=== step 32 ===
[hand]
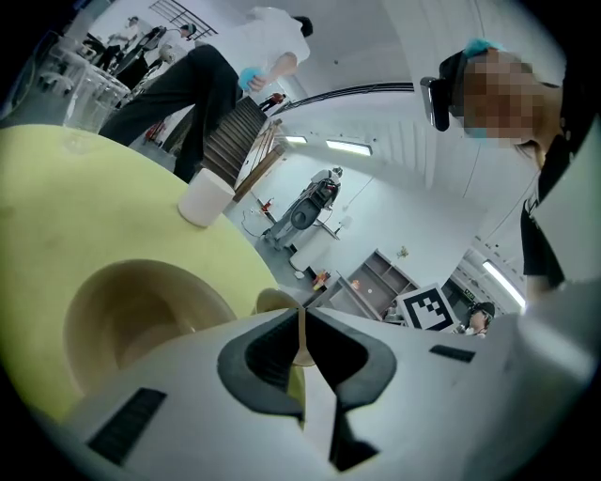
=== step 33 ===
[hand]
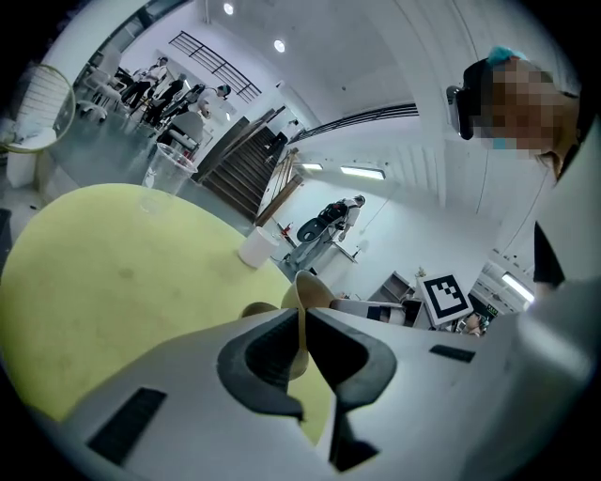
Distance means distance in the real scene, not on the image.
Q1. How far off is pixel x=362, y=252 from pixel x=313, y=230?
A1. 3 ft

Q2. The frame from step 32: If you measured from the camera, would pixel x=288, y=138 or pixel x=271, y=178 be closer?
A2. Pixel x=288, y=138

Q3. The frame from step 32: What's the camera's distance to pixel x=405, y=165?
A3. 7 ft

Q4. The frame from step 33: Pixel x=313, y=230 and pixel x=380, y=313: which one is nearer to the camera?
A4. Pixel x=380, y=313

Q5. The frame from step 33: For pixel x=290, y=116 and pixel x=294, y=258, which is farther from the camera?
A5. Pixel x=290, y=116

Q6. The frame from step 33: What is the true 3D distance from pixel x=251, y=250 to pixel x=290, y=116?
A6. 26 ft

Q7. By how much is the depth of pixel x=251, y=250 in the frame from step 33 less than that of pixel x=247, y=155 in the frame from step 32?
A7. 9 ft

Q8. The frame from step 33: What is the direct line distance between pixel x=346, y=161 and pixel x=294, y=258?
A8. 9 ft

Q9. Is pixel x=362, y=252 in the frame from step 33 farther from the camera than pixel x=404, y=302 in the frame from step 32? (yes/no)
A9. Yes

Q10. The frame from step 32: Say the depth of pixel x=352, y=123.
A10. 7 ft

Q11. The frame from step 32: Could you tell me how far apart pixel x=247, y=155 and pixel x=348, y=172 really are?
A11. 8 ft

